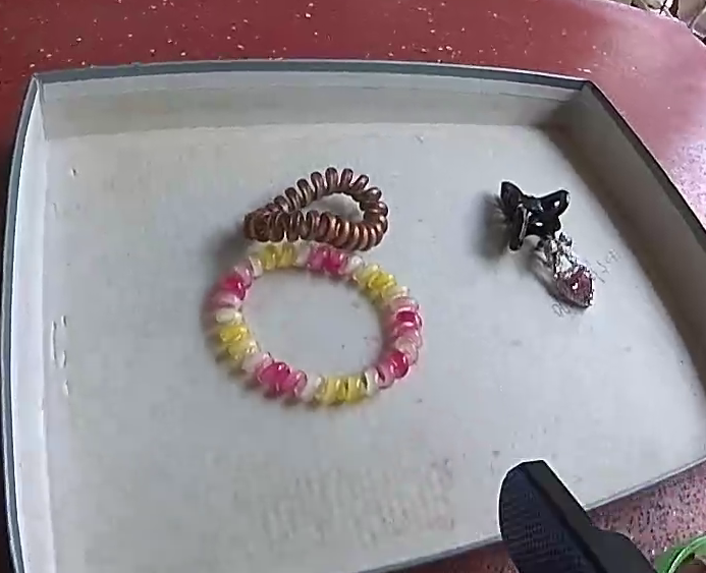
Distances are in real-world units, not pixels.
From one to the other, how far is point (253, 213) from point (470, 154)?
0.430ft

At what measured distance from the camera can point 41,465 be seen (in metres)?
0.166

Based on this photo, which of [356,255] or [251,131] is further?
[251,131]

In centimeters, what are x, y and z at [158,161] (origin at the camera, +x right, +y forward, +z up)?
(-8.2, 25.6, 5.4)

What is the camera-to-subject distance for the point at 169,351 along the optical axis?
203 mm

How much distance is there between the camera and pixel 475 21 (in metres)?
0.419

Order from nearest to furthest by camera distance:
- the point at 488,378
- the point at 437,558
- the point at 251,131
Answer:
the point at 437,558 → the point at 488,378 → the point at 251,131

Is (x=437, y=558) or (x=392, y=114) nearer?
(x=437, y=558)

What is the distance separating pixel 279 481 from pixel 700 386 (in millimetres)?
193

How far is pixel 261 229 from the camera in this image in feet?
0.734

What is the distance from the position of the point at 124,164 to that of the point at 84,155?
0.019 metres

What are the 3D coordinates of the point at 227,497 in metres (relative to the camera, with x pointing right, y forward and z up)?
(-0.036, 0.178, -0.063)

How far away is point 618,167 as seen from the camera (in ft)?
1.031

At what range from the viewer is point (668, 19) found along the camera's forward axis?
0.552 m

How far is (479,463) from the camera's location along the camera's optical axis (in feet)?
0.672

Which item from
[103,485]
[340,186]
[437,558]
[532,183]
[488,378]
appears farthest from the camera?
[532,183]

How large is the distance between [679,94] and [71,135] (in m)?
0.441

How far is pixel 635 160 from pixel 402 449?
205 mm

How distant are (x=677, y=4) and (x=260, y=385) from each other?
3.203ft

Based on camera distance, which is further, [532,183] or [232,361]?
[532,183]

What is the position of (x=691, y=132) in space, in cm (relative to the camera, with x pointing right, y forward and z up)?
(25.3, 40.5, 10.9)

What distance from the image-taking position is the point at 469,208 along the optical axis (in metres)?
0.280

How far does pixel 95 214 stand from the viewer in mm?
231
